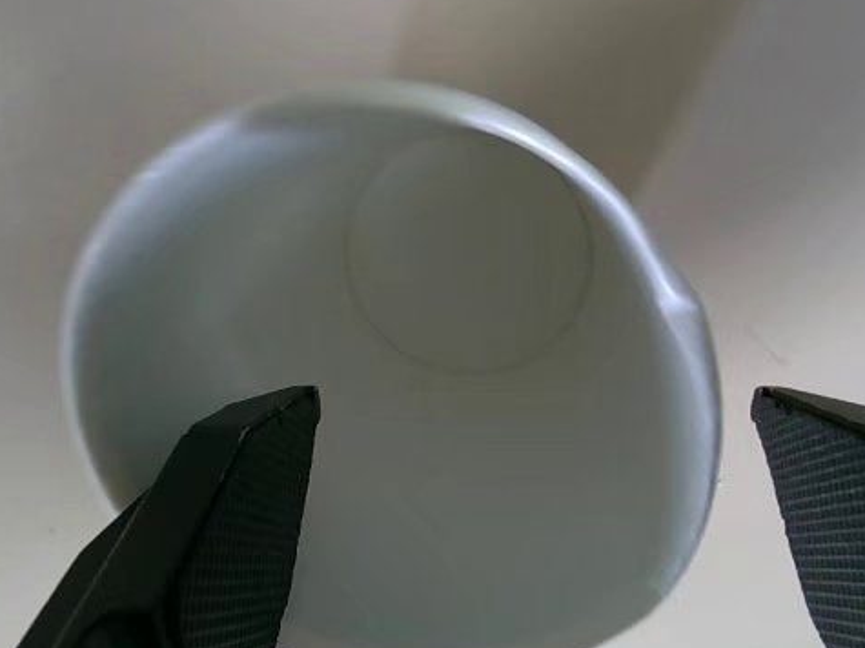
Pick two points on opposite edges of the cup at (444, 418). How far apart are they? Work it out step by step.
Actual span ≈ 7.9 cm
Opposite edges: (153, 162), (655, 603)
Apparent span = √((655 - 153)² + (603 - 162)²) = 668 px
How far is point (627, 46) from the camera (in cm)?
15.0
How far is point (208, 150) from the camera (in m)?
0.08
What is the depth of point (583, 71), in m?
0.15
